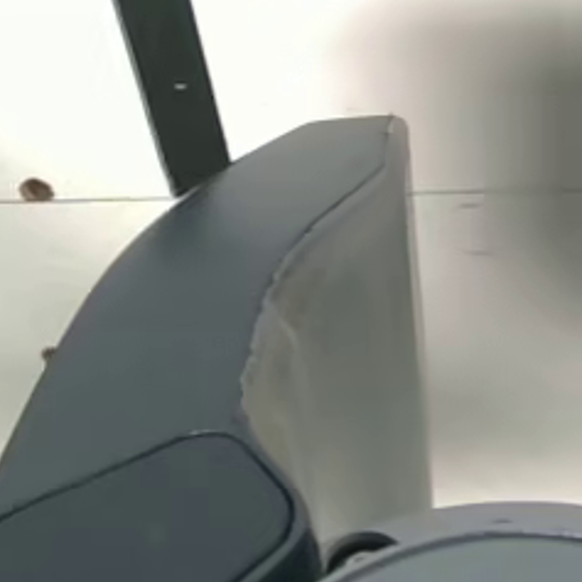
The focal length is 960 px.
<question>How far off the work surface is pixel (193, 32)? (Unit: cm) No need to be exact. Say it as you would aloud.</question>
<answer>zero centimetres</answer>
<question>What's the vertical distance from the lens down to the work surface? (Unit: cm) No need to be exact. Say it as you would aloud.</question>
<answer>twenty-one centimetres</answer>
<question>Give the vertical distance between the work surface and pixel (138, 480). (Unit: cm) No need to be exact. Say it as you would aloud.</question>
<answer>seventeen centimetres</answer>
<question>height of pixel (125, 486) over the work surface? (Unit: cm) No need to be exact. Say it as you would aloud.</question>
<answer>seventeen centimetres</answer>
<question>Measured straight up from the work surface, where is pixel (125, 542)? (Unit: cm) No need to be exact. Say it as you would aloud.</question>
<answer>seventeen centimetres</answer>
